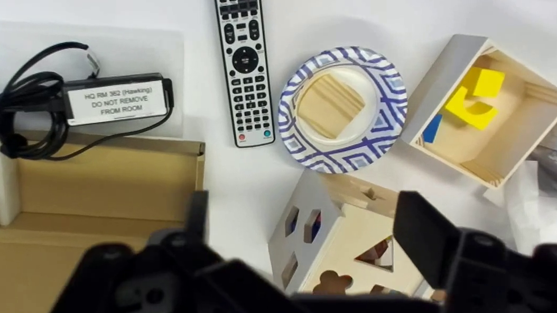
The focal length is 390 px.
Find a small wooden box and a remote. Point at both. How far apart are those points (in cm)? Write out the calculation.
Small wooden box: pixel (517, 127), depth ≈ 48.0 cm
Remote: pixel (244, 63), depth ≈ 44.8 cm
Difference in the image plane ≈ 34.5 cm
Depth difference = 48.0 − 44.8 = 3.2 cm
Distance = √(difference in the image plane² + depth difference²) = √(34.5² + 3.2²) = 34.6 cm
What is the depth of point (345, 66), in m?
0.464
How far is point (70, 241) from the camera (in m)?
0.482
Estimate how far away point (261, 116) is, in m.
0.472
